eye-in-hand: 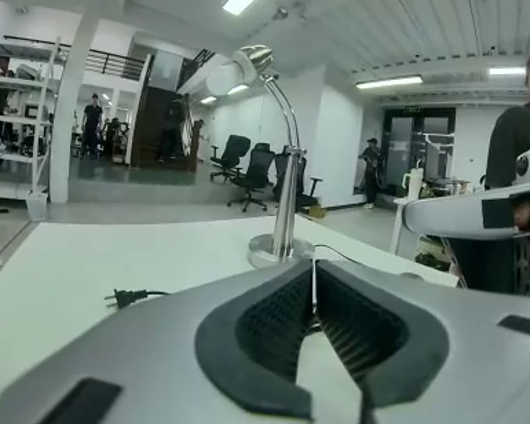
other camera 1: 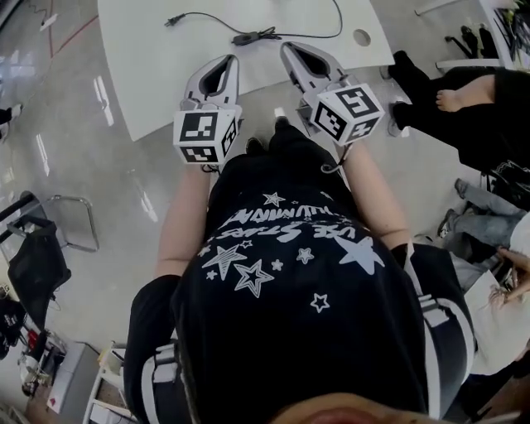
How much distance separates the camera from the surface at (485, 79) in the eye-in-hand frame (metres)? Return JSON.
{"result_m": 1.78}

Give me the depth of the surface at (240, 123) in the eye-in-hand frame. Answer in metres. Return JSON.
{"result_m": 4.78}

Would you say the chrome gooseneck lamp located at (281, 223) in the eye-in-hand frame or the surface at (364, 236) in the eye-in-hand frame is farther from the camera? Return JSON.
{"result": "surface at (364, 236) in the eye-in-hand frame"}

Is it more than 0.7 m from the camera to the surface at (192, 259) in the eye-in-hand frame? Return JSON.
{"result": false}

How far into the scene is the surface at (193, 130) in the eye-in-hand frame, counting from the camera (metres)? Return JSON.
{"result_m": 4.87}

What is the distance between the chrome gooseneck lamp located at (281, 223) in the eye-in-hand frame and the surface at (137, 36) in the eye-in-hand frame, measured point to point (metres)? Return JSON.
{"result_m": 5.49}

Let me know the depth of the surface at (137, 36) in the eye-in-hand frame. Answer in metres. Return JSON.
{"result_m": 3.31}

